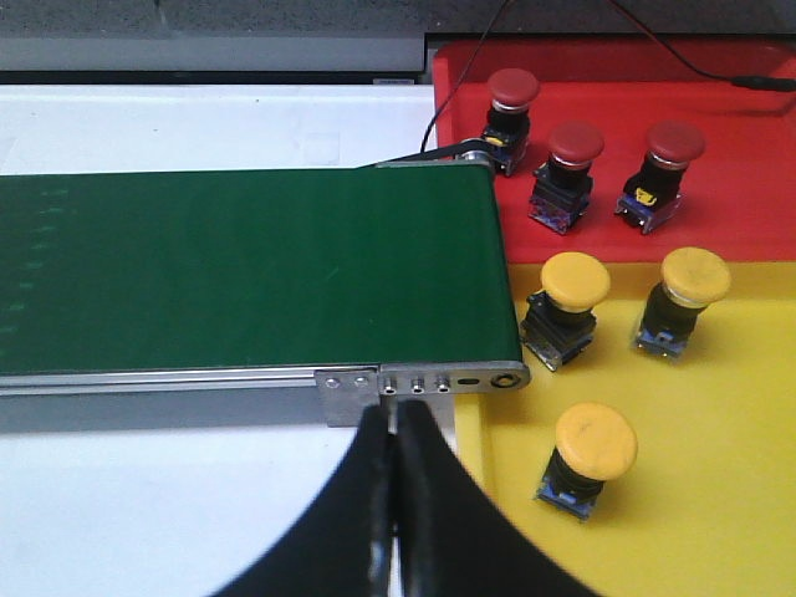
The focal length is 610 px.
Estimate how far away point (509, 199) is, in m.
0.482
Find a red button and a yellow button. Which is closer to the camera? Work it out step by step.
Red button: pixel (675, 142), depth ≈ 40.5 cm
Yellow button: pixel (595, 438), depth ≈ 28.7 cm
Depths: 28.7 < 40.5
Closer: yellow button
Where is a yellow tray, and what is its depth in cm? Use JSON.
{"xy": [698, 521], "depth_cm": 33.5}
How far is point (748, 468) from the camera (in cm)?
35.2
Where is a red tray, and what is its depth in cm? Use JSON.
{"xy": [623, 86], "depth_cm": 56.6}
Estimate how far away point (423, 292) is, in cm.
34.6
